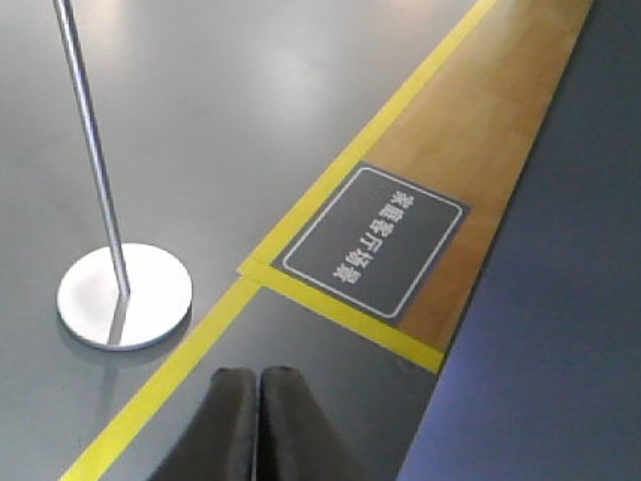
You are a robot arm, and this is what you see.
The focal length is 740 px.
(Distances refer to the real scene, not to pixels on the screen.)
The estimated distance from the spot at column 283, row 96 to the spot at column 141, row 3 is 2.2 feet.
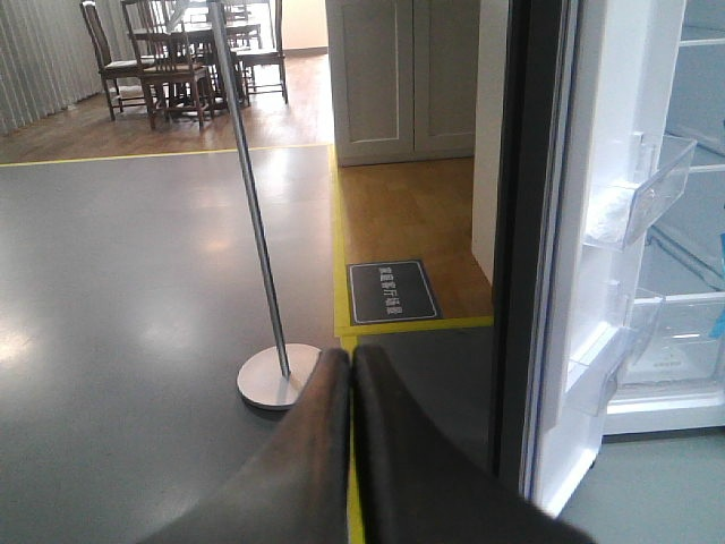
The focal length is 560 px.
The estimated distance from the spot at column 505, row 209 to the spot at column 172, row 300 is 5.3 feet.
